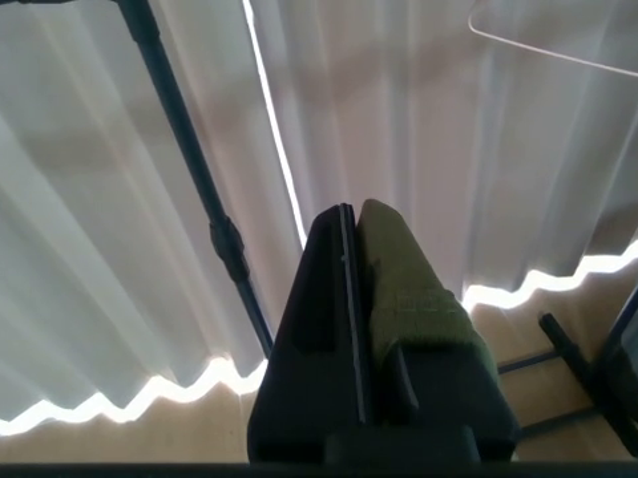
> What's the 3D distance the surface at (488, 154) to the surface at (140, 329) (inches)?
approx. 35.1 in
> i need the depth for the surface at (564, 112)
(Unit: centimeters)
approx. 86.8 cm
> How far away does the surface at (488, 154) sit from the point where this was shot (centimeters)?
approx. 90.3 cm
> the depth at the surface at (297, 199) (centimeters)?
approx. 84.4 cm
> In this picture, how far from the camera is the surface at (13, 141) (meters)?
approx. 0.660 m
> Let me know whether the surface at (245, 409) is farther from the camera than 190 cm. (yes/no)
no
